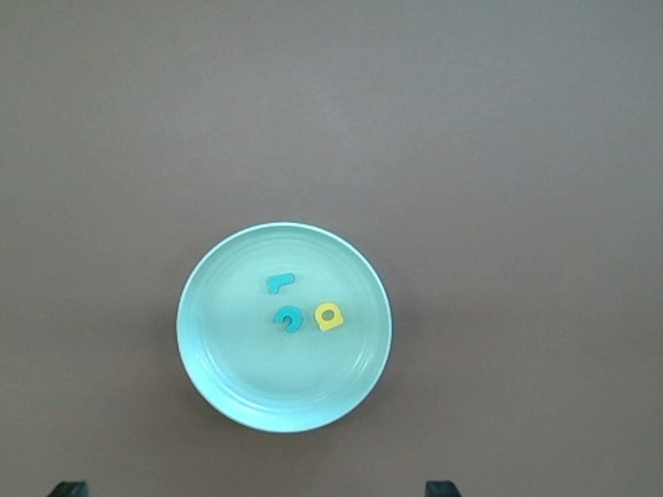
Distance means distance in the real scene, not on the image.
Input: What's the length of the vector from pixel (106, 403) to pixel (509, 185)? Use a full sentence.
Output: As the crow flies, pixel (106, 403) to pixel (509, 185) is 440 mm.
Input: What's the depth to pixel (106, 403)? Use a full sentence.
Output: Pixel (106, 403) sits 536 mm from the camera.
Input: What's the depth of pixel (616, 145) in this frame? Use a full sentence.
Output: Pixel (616, 145) lies at roughly 550 mm from the camera.
